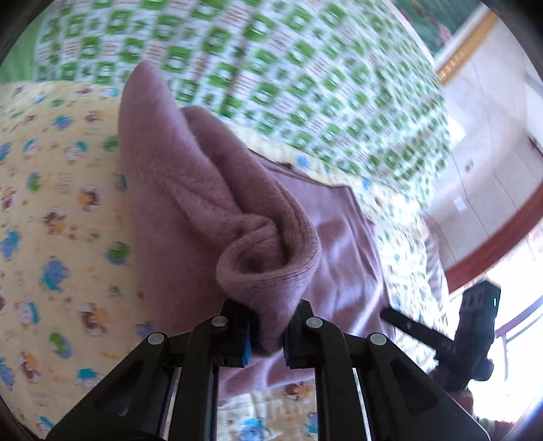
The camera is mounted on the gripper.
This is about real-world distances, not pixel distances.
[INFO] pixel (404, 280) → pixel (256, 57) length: 54.9cm.
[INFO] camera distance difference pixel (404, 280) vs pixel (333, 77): 13.1cm.
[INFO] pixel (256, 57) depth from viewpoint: 23.8cm.
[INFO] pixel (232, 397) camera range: 15.7cm.
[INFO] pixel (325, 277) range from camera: 26.5cm.
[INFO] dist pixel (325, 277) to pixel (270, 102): 29.5cm.
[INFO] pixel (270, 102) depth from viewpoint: 31.6cm.
